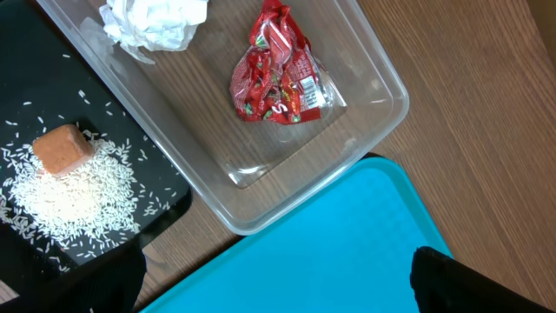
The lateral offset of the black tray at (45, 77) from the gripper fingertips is 22.7 centimeters to the left.
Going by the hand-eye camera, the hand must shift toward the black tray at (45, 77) up.
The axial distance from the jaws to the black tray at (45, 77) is 20.7 centimeters.
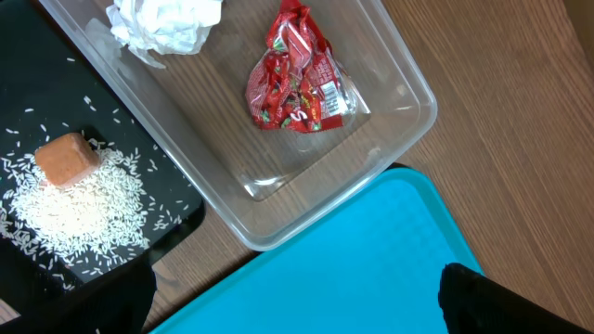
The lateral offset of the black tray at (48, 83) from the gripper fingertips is 22.7 centimeters to the left.
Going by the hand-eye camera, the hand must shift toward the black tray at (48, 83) up.
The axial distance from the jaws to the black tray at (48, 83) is 20.7 centimeters.
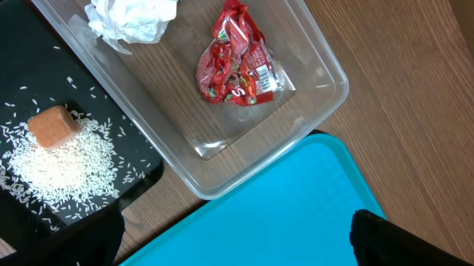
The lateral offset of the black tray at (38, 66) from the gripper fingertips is 22.7 centimeters to the left.
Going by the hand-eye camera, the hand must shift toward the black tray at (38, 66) up.
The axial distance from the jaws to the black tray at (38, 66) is 20.7 centimeters.
